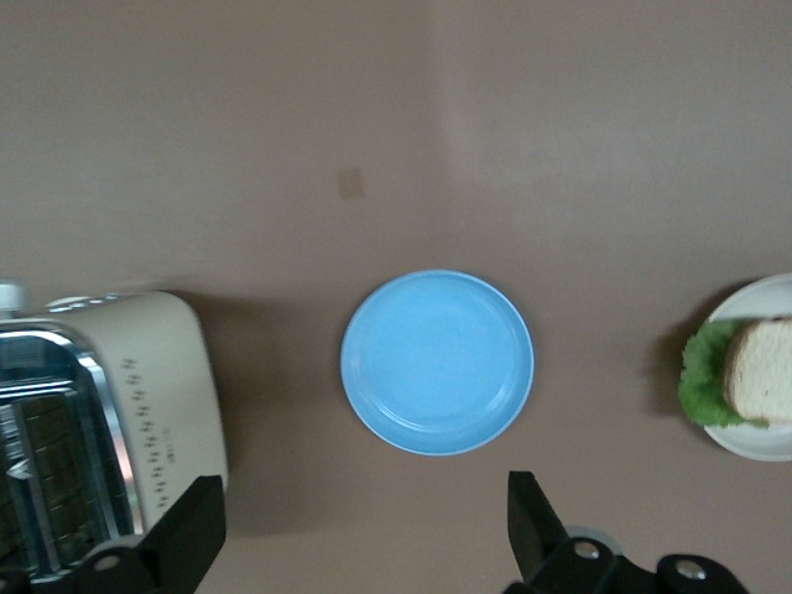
Query: gripper axis vs the blue plate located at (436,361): inside 2 centimetres?
Result: no
Query: Is the beige toaster leftward or rightward of the gripper? Reply in plain English.
Result: Looks like left.
Query: In this picture, how far from the camera is the blue plate? (Unit: centimeters) Reply in plain English.
Result: About 51 centimetres from the camera.
Query: Along the line the hand is pointing, how far ahead of the fingertips does the beige toaster lie? (Unit: centimeters) Reply in plain English.
Result: That'd be 18 centimetres.
